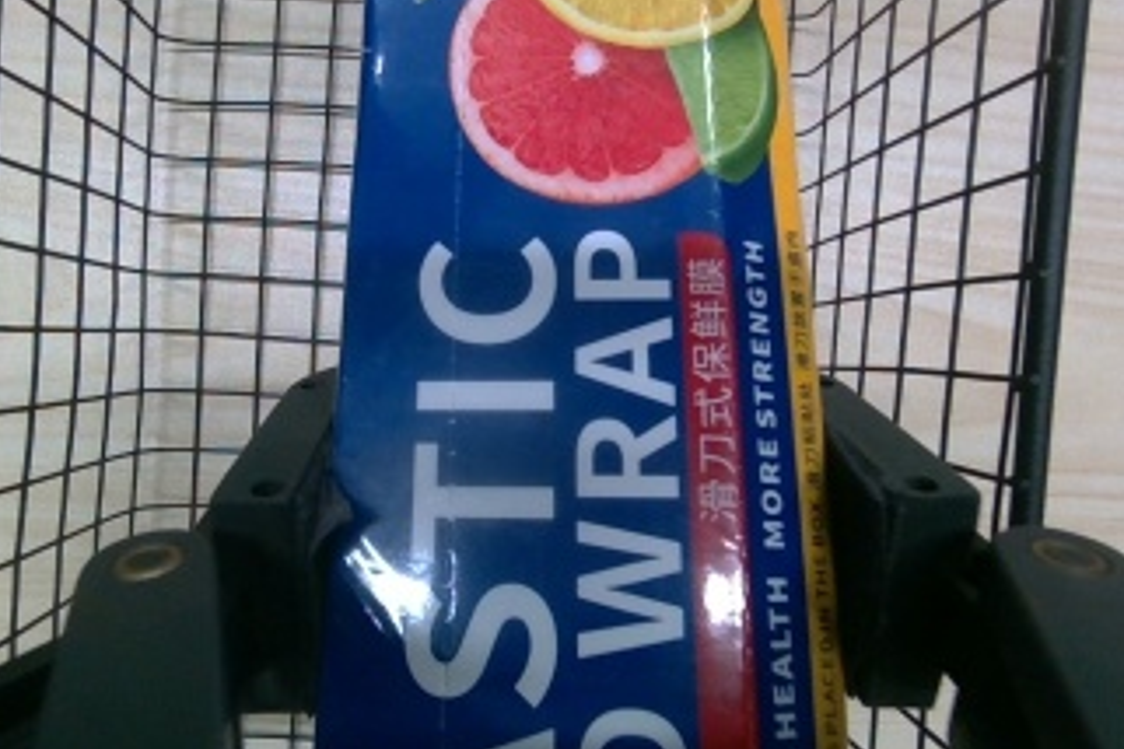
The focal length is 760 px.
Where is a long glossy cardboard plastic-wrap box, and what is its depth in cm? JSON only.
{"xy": [583, 642], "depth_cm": 6.3}
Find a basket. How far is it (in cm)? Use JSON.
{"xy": [201, 190], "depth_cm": 17.2}
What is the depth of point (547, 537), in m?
0.065
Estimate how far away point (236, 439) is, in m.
0.175
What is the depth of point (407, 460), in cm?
6.7
